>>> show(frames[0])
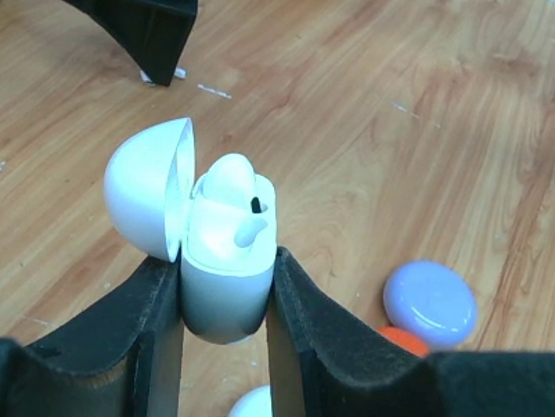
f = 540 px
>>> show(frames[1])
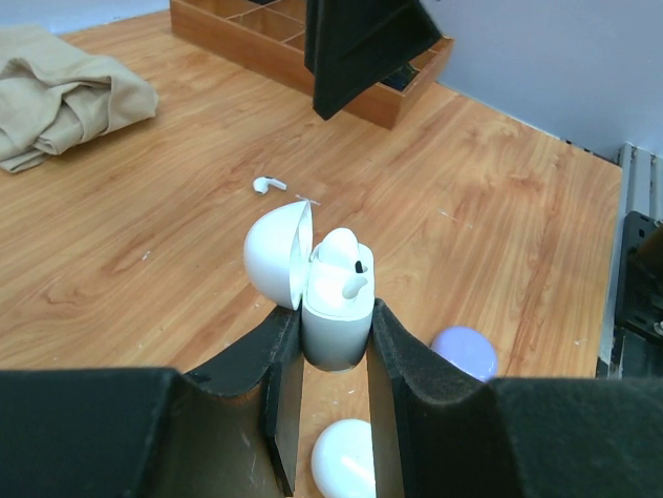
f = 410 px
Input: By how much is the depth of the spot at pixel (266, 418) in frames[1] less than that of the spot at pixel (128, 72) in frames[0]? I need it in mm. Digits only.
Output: 308
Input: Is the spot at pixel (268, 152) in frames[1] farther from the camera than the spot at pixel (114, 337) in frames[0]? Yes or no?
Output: yes
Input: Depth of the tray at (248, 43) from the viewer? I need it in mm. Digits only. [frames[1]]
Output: 536
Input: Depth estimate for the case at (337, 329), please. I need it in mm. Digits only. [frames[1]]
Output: 109
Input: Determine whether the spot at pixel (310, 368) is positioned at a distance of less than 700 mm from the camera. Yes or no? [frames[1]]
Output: yes
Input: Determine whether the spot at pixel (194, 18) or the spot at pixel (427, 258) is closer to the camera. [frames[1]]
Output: spot at pixel (427, 258)
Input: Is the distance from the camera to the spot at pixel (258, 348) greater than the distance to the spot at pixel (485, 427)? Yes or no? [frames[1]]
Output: yes
